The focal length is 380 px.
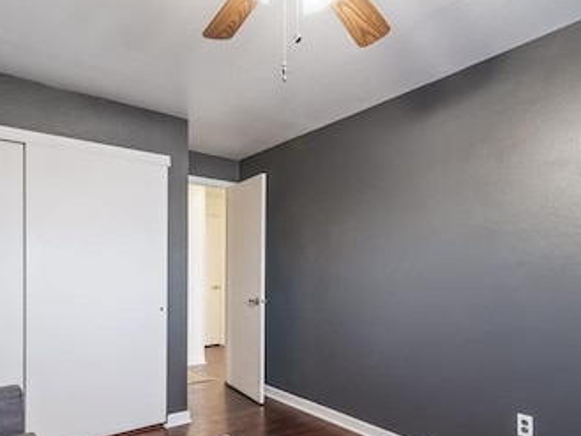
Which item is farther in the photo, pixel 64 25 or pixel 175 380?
pixel 175 380

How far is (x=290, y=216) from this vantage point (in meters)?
3.48

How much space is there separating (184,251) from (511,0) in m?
2.44

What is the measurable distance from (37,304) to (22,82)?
1.39 metres

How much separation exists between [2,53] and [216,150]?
1.89 metres

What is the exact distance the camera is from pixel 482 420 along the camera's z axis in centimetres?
201

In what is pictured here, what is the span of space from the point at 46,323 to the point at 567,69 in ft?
10.5

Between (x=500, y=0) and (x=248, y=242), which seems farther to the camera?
(x=248, y=242)

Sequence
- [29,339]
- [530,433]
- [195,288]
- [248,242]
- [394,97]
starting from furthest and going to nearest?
[195,288], [248,242], [394,97], [29,339], [530,433]

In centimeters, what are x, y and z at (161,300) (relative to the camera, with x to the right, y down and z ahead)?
(-98, 66, 281)

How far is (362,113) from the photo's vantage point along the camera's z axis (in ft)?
9.68

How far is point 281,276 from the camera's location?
139 inches

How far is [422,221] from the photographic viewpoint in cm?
247

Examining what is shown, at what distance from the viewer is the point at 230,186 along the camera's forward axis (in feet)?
12.8

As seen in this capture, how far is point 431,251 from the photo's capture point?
2.39 metres

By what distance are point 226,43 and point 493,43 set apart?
4.51 ft

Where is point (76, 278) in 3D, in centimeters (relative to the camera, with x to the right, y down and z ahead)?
(-143, 43, 249)

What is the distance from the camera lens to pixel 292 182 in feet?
11.5

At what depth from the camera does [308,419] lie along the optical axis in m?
2.87

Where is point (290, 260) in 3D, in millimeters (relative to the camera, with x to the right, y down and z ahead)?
(-6, 426, 3454)

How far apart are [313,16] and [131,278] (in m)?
2.00

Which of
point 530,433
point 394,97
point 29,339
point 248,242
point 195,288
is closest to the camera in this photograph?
point 530,433

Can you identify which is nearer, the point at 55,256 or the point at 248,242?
the point at 55,256
